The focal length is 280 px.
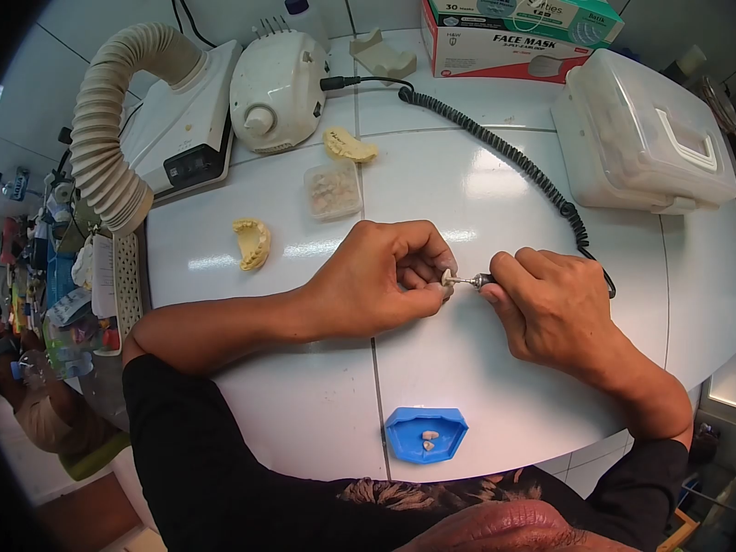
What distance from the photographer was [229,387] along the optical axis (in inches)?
12.13

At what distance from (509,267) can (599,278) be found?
8.7 centimetres

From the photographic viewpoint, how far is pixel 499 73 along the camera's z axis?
252 mm

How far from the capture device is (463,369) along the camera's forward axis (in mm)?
259

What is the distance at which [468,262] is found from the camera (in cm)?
26.1

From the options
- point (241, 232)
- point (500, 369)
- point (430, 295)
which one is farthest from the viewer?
point (241, 232)

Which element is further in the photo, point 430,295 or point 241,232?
point 241,232

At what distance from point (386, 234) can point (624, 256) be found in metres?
0.287

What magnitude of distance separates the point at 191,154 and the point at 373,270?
0.250m

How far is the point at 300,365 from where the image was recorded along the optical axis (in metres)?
0.287

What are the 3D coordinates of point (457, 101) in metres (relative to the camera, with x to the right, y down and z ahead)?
(0.100, -0.203, 0.272)

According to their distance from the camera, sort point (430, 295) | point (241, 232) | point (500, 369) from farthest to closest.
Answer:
point (241, 232), point (500, 369), point (430, 295)

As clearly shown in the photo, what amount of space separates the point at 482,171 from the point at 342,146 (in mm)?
148

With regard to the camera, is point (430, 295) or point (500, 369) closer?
point (430, 295)

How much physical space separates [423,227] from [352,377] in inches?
6.52

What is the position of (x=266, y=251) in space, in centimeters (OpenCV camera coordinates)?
(-10.6, -2.5, 28.0)

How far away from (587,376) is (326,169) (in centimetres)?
32.7

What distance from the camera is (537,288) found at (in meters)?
0.184

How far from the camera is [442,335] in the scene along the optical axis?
0.263m

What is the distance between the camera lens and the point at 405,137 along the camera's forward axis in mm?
278

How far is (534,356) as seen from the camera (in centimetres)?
19.7

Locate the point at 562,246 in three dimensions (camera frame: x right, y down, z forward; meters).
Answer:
(0.203, -0.030, 0.246)

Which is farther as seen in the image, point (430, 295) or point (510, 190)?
point (510, 190)
